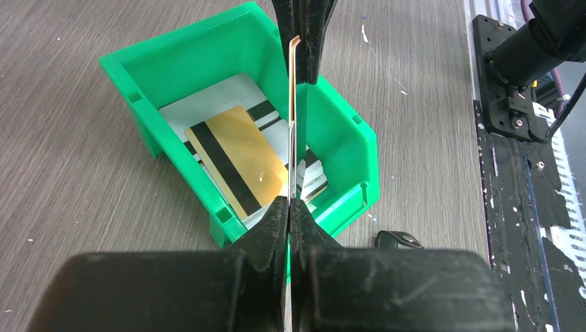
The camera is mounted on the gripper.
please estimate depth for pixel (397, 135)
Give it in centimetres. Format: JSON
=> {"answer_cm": 31.5}
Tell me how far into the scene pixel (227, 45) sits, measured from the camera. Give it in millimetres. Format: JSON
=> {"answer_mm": 233}
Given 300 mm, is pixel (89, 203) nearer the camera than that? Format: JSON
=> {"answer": true}
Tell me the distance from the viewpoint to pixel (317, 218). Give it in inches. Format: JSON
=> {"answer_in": 8.3}
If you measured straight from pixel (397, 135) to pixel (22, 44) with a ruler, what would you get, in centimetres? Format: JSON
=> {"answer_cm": 35.2}
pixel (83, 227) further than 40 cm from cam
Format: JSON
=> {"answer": false}
